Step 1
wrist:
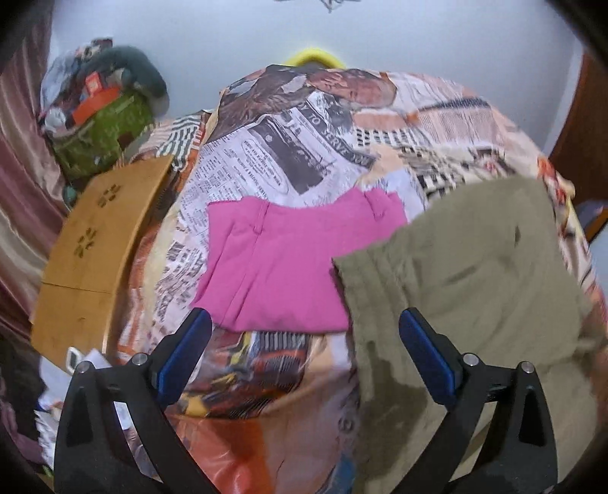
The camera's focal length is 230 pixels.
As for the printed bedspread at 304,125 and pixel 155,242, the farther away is the printed bedspread at 304,125.
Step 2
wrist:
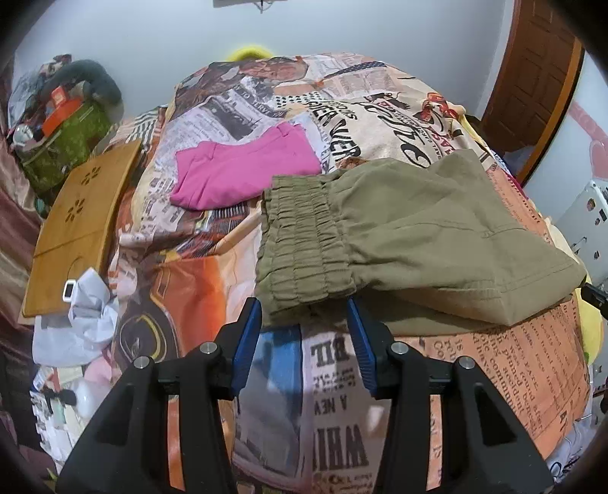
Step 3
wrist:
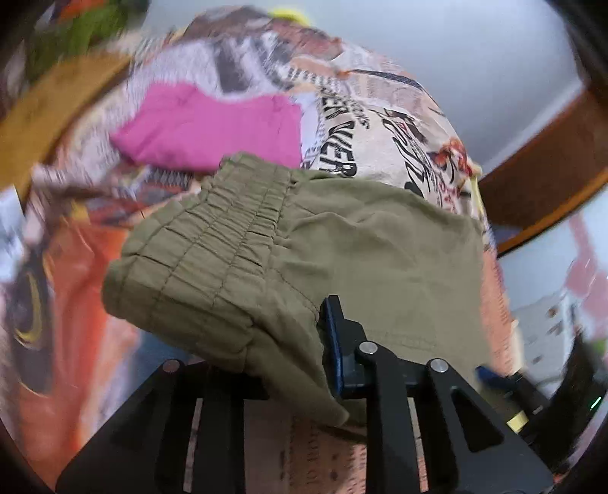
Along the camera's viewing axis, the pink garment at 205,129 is 248 mm out.
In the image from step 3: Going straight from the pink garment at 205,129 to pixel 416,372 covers 309 mm.
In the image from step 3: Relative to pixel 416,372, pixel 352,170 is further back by 168 mm.
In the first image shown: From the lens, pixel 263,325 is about 220 mm away.
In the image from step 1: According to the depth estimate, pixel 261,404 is 173 mm from the camera.
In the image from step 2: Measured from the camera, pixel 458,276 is 122 mm away.
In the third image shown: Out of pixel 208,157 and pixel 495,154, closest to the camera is pixel 208,157.
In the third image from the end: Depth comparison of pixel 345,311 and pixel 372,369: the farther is pixel 345,311.
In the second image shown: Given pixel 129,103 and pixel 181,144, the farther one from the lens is pixel 129,103.
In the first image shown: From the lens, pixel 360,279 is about 186 mm away.
